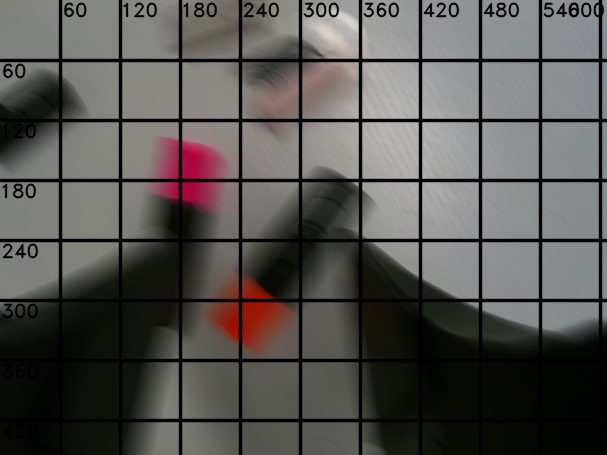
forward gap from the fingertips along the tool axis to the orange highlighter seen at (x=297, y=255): 1.5 inches
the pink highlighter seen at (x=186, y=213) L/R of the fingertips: left
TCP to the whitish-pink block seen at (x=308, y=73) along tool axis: 4.1 inches
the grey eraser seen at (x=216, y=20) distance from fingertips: 5.8 inches
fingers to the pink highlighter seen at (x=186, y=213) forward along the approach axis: 2.4 inches
